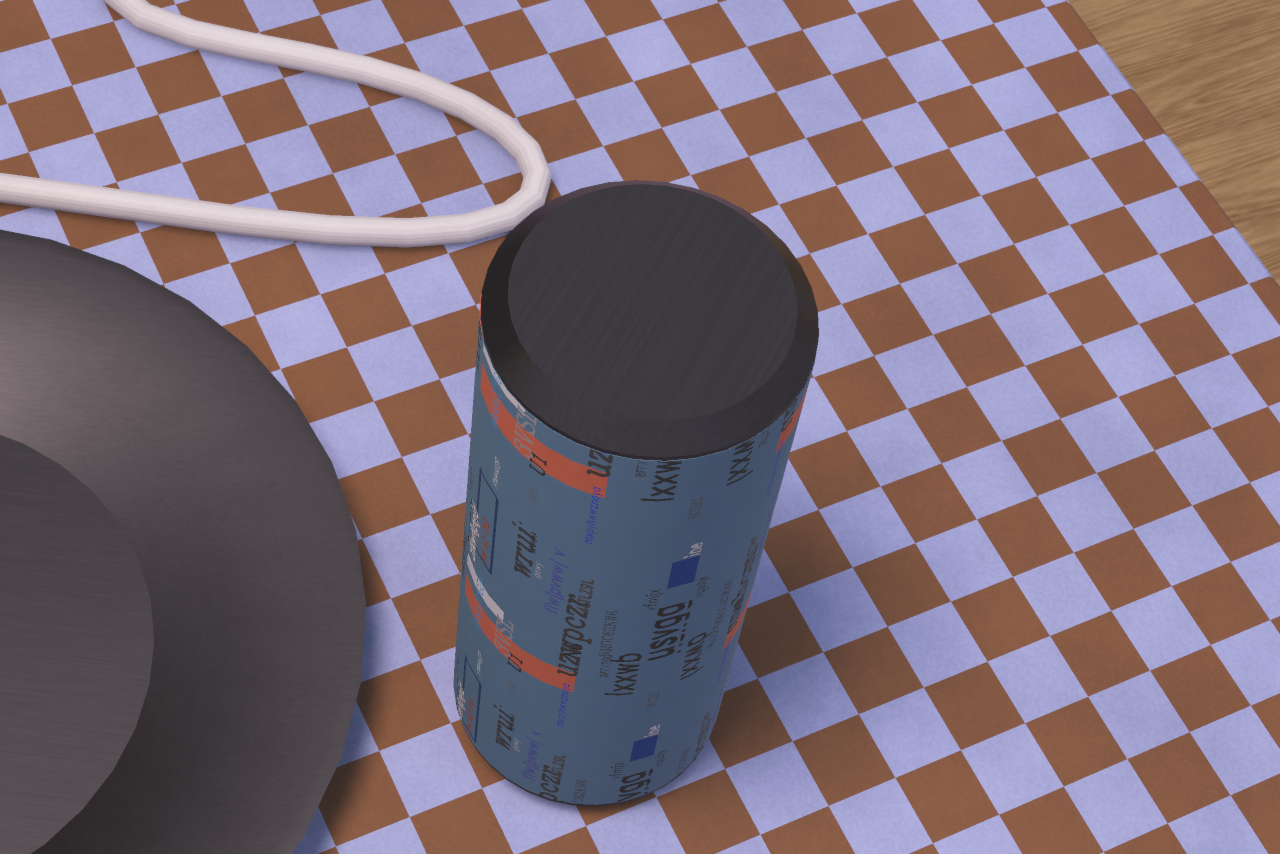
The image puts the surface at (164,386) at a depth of 50.2cm.
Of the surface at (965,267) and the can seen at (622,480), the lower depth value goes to the can seen at (622,480).
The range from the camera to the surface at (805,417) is 52.9cm.
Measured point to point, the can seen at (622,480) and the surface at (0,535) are 17.4cm apart.
